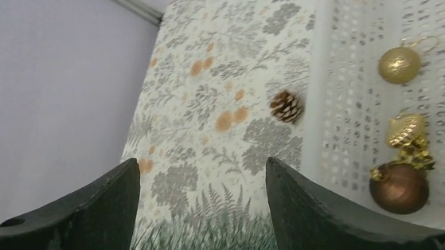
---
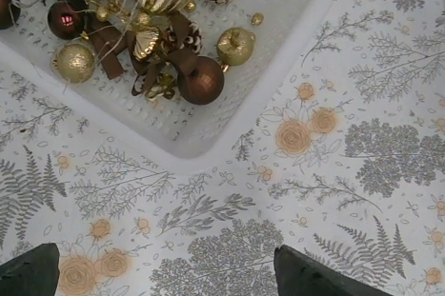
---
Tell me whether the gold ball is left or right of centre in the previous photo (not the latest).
right
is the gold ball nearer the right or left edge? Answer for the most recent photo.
left
